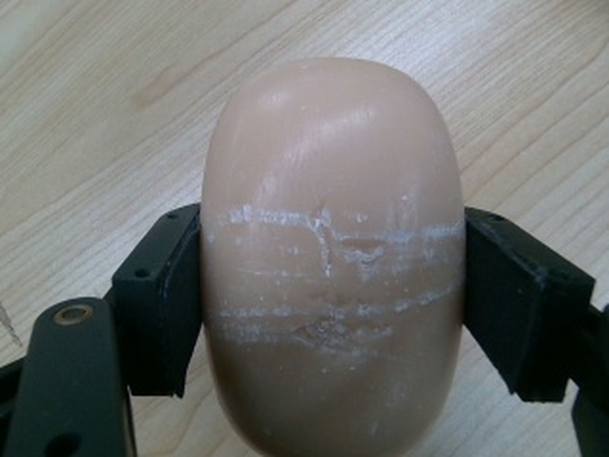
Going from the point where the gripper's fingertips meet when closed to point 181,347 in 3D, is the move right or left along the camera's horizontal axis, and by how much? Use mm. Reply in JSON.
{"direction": "left", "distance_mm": 28}

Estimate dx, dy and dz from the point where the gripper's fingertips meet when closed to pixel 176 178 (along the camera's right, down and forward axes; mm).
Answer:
(-53, -26, 38)

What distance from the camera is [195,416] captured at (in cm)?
14.8

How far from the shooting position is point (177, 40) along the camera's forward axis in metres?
0.154

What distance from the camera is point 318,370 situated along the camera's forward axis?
0.246ft

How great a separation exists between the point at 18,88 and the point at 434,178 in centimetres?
16.0

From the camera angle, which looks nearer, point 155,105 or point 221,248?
point 221,248

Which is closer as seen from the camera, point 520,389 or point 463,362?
point 520,389

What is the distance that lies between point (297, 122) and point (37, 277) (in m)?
0.129

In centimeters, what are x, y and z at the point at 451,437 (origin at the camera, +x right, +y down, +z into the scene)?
(5.2, 7.4, 14.8)

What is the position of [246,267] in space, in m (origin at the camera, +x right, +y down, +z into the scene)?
(-0.011, 0.007, 0.076)

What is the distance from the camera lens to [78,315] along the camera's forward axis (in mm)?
69

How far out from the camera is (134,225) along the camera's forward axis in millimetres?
151

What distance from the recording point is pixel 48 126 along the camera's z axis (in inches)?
6.02

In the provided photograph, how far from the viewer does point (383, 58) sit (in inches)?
6.05

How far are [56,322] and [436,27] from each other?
0.506 feet

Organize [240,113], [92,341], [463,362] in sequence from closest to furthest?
[92,341] → [240,113] → [463,362]

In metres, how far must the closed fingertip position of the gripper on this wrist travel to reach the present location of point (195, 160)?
0.068

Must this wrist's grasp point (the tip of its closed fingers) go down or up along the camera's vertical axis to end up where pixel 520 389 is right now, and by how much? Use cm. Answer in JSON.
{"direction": "down", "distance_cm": 2.1}

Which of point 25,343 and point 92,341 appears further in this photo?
point 25,343

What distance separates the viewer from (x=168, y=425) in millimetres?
148

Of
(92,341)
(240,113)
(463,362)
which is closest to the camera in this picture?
(92,341)

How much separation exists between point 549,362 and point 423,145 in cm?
4.4

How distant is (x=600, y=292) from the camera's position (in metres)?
0.150

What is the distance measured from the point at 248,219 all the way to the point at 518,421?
5.18 inches

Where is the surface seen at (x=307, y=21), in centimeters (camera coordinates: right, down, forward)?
(0.1, -7.7, 15.4)
